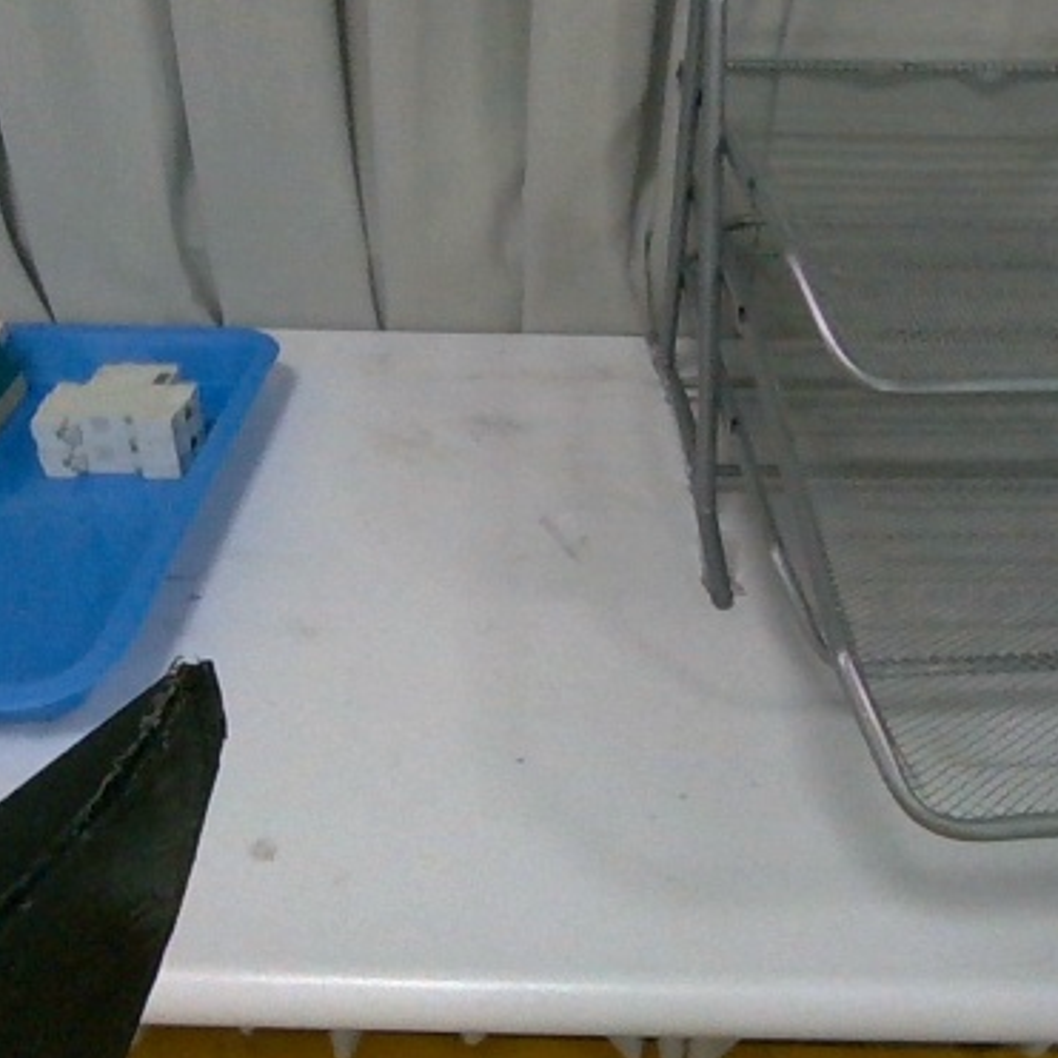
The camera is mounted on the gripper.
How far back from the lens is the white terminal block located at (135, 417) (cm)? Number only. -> 57
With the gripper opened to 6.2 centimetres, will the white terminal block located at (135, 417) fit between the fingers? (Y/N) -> N.
